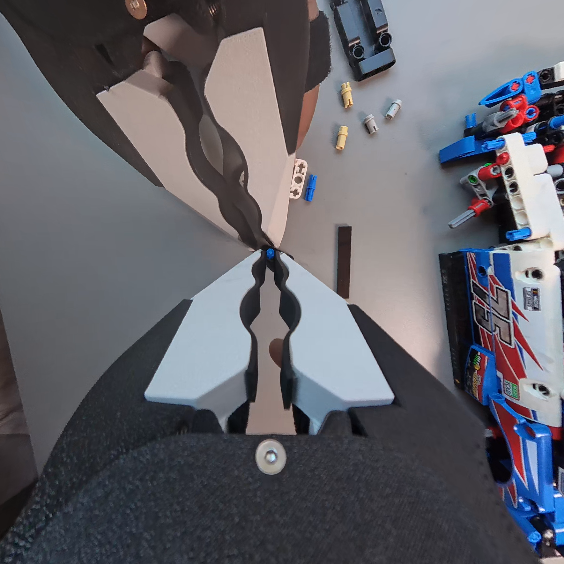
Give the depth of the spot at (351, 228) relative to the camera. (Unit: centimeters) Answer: 17 cm.
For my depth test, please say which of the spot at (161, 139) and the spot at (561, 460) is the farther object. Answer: The spot at (561, 460).
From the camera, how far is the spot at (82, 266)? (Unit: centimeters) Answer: 17 cm.
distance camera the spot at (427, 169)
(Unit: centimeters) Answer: 17 cm.
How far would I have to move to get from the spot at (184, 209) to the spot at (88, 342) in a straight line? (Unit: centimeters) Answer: 12 cm.
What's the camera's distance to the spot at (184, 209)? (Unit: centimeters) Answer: 16 cm.
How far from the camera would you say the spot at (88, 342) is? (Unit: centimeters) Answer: 18 cm.
